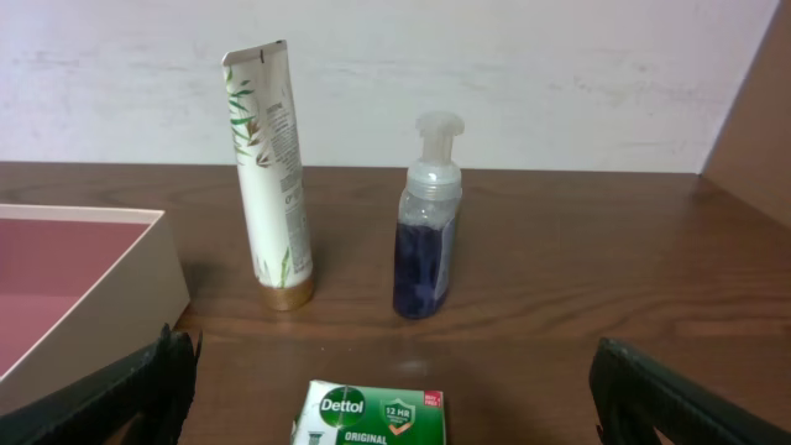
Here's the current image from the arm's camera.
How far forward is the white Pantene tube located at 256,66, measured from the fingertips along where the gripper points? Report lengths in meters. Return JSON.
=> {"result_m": 0.192}
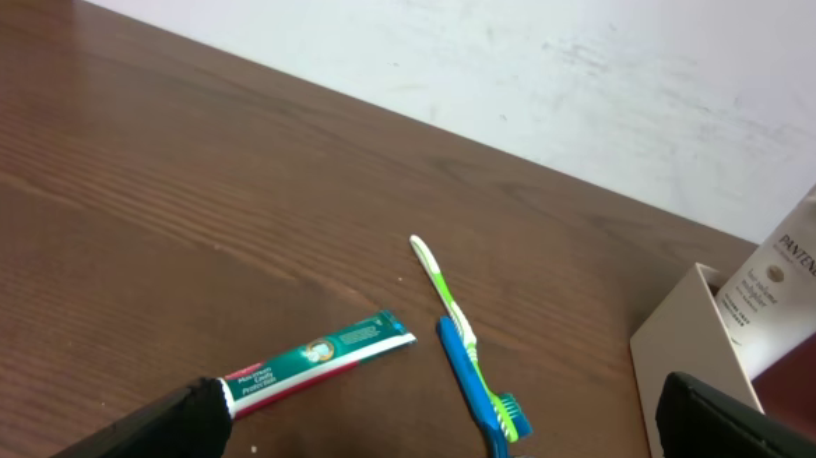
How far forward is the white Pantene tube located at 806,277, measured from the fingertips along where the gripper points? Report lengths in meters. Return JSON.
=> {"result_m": 0.145}
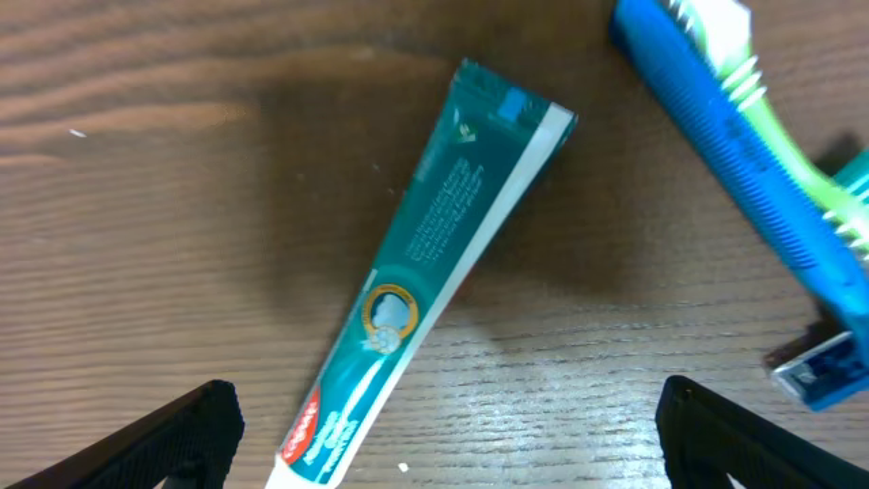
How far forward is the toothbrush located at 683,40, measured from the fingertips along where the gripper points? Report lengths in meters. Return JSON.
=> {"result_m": 0.042}
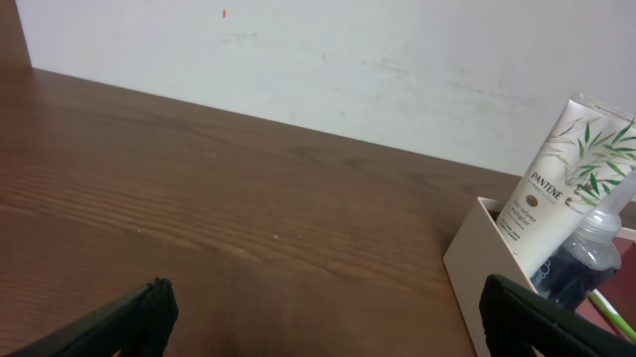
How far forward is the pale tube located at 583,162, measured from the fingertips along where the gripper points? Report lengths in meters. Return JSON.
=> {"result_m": 0.148}
